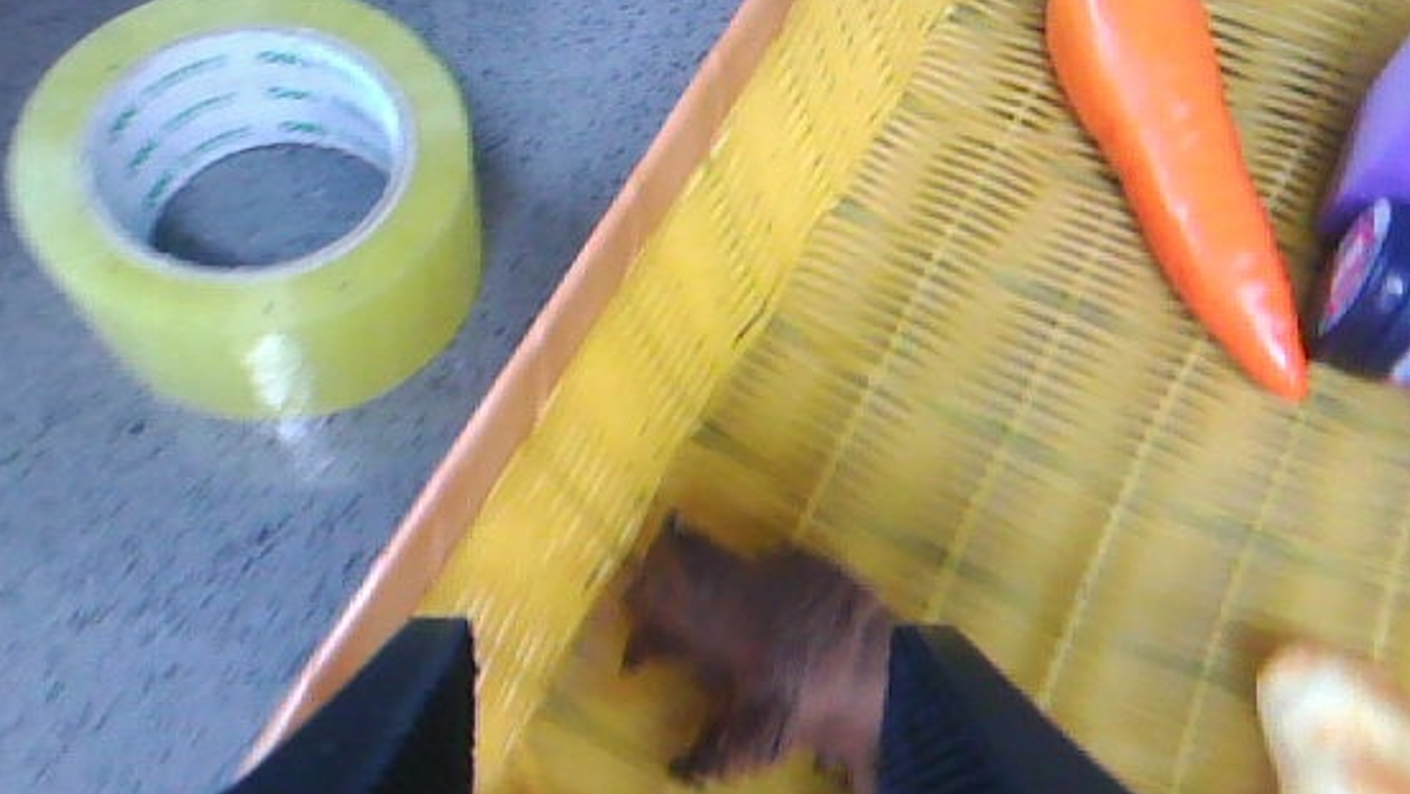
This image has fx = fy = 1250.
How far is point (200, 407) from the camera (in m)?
0.335
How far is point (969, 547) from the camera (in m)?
0.322
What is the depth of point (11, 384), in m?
0.334
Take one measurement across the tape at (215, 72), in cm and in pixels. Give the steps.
True size ~ 10.7 cm
Edges: (19, 228), (471, 176)
Apparent size = sqrt((471 - 19)**2 + (228 - 176)**2) = 455 px
